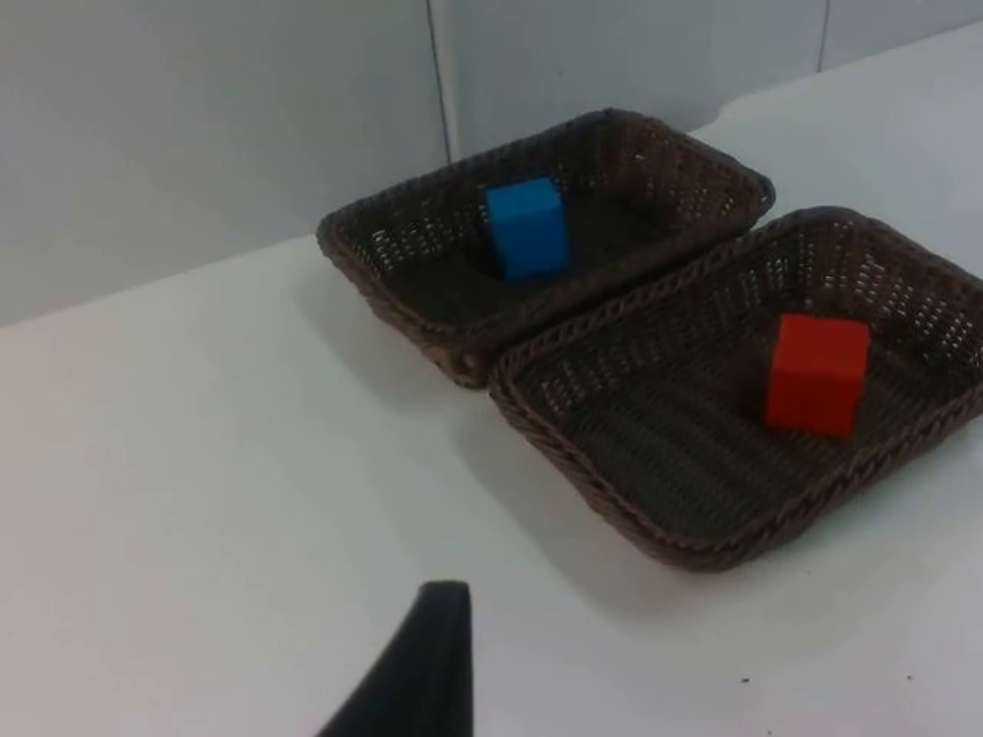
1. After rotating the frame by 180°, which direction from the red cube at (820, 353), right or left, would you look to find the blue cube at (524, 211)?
right
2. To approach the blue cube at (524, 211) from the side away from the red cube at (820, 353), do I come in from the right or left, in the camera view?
left
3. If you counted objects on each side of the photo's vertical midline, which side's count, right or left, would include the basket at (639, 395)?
right
